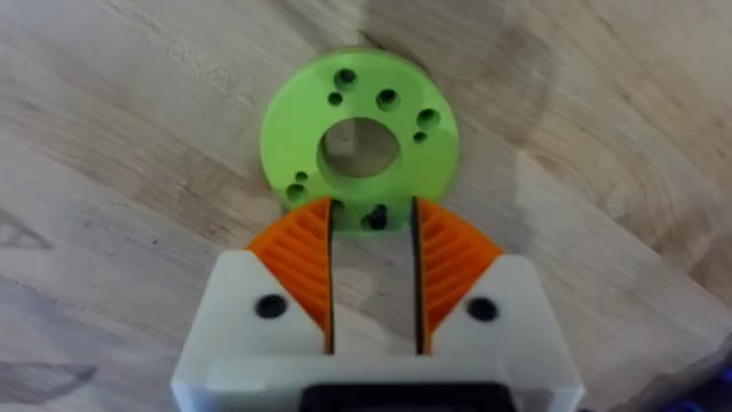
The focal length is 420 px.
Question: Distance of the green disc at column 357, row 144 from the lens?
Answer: 20.4 centimetres

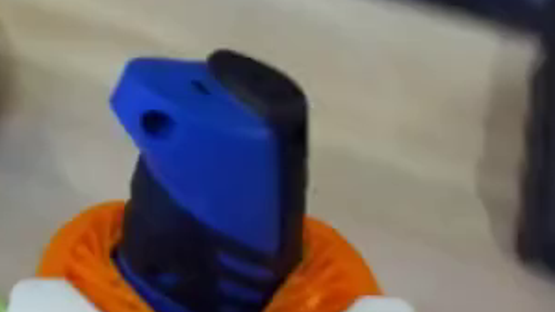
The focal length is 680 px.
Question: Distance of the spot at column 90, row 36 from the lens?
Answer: 52.4 centimetres

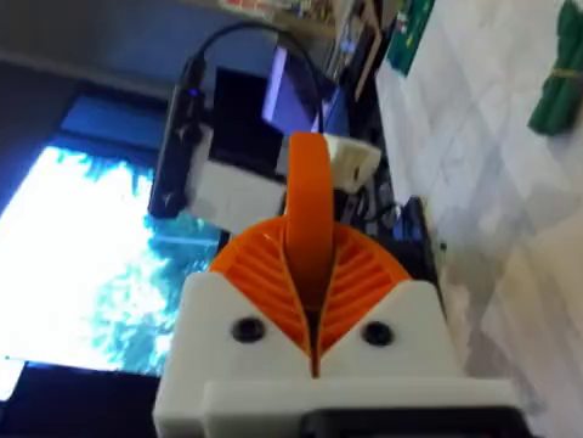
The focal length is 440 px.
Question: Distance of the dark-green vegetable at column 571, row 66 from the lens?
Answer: 31.9 centimetres

